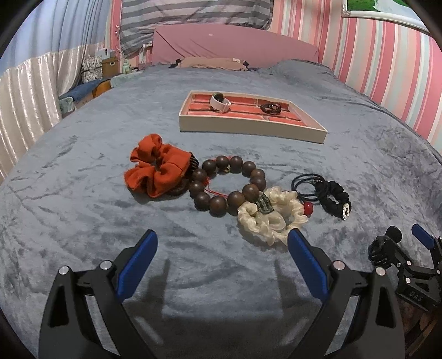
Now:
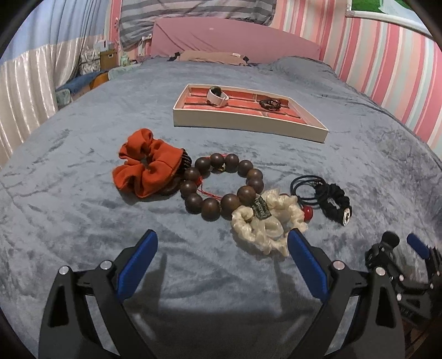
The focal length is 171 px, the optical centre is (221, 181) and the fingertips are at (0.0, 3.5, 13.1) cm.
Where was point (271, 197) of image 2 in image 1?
[273, 194]
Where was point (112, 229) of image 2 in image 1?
[125, 227]
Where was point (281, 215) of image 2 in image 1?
[283, 210]
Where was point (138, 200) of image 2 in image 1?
[150, 200]
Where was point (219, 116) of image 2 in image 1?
[222, 121]
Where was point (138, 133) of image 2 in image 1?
[148, 138]
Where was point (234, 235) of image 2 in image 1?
[240, 228]
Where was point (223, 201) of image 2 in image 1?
[230, 198]
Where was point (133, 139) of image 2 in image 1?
[144, 143]
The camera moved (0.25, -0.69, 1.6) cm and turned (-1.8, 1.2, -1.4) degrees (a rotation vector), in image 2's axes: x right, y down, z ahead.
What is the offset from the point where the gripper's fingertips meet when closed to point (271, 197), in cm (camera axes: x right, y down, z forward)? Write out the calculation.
Match in image 1: (273, 194)
Lens distortion: small
Without the rotation = (273, 194) rotated by (1.8, -1.2, 1.4) degrees = (269, 190)
Disparity in y = 190 - 197 = -7 px, too small to triangulate
Depth: about 16.5 cm
Right of the camera: about 4.9 cm
Down from the camera: about 1.7 cm
Offset = (right, down, depth) - fingertips = (4.9, 1.7, 16.5) - (0.0, 3.5, 13.1) = (4.9, -1.8, 3.4) cm
Between the fingers? no
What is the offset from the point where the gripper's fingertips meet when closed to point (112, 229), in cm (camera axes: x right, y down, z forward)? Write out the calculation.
Match in image 1: (125, 227)
Lens distortion: too large to triangulate
Depth: about 14.3 cm
Right of the camera: about -11.2 cm
Down from the camera: about 4.9 cm
Offset = (right, down, depth) - fingertips = (-11.2, 4.9, 14.3) - (0.0, 3.5, 13.1) = (-11.2, 1.4, 1.2) cm
Between the fingers? no
